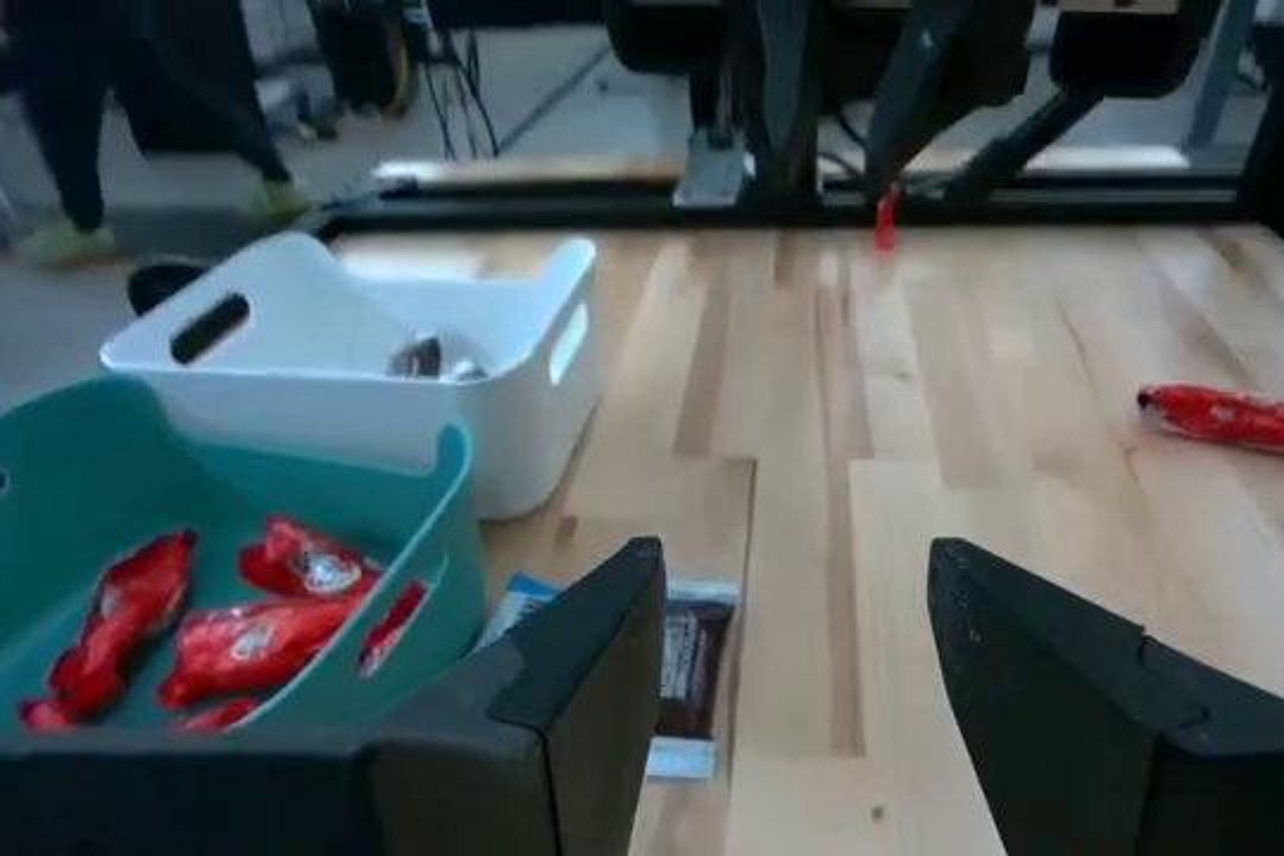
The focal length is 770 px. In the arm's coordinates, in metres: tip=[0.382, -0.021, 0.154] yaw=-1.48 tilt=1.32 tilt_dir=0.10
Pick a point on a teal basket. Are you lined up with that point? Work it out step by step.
Teal basket: at (86, 479)
Spot straight below the gripper: below the picture
Error right in the picture ≈ -0.281 m
Error up in the picture ≈ 0.169 m
Picture right, in the arm's axes = (cos(yaw), sin(yaw)) = (cos(-1.48), sin(-1.48)) = (0.091, -0.996)
Picture up, in the arm's axes = (-sin(yaw), cos(yaw)) = (0.996, 0.091)
Move = error right × picture right + error up × picture up = -0.281 × (0.091, -0.996) + 0.169 × (0.996, 0.091) = (0.143, 0.295) m
New position = tip + move = (0.382, -0.021) + (0.143, 0.295) = (0.525, 0.274) m
Length of the move = √(0.143² + 0.295²) = 0.328 m
Lined up (within 0.02 m)? 0.328 ≥ 0.02, so no
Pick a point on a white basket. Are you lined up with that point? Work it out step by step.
White basket: at (255, 393)
Spot straight below the gripper: below the picture
Error right in the picture ≈ -0.205 m
Error up in the picture ≈ 0.184 m
Picture right, in the arm's axes = (cos(yaw), sin(yaw)) = (cos(-1.48), sin(-1.48)) = (0.091, -0.996)
Picture up, in the arm's axes = (-sin(yaw), cos(yaw)) = (0.996, 0.091)
Move = error right × picture right + error up × picture up = -0.205 × (0.091, -0.996) + 0.184 × (0.996, 0.091) = (0.165, 0.221) m
New position = tip + move = (0.382, -0.021) + (0.165, 0.221) = (0.547, 0.200) m
Length of the move = √(0.165² + 0.221²) = 0.276 m
Lined up (within 0.02 m)? 0.276 ≥ 0.02, so no
